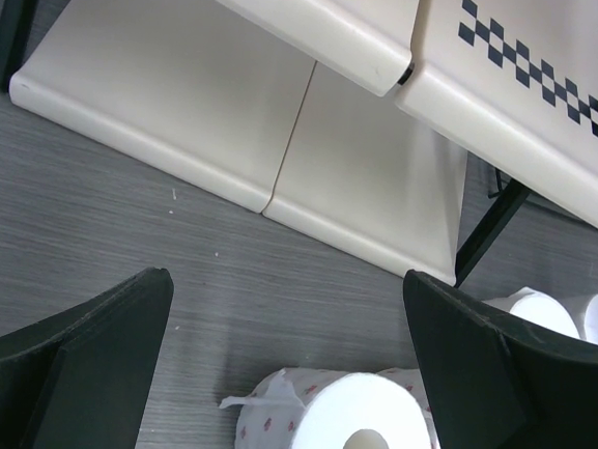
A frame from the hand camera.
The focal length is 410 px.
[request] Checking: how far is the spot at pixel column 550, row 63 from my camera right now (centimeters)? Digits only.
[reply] 27.4
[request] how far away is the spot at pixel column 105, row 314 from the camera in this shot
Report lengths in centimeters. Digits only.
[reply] 9.6
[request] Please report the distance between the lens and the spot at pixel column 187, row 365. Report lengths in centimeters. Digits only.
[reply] 33.4
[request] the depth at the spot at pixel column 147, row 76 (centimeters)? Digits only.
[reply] 36.3
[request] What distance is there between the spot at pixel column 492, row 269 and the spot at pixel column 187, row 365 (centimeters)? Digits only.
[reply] 39.4
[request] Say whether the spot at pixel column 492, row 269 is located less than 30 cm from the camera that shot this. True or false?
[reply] False
